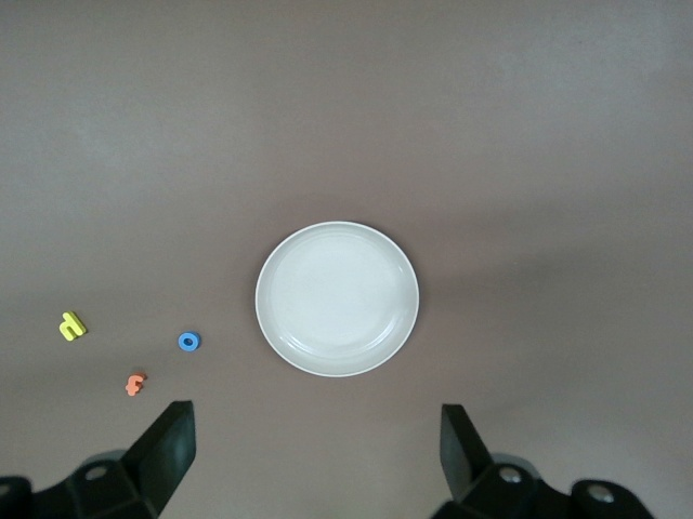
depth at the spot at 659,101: 19.4 inches
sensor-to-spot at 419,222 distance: 20.2 inches
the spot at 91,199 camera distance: 19.3 inches
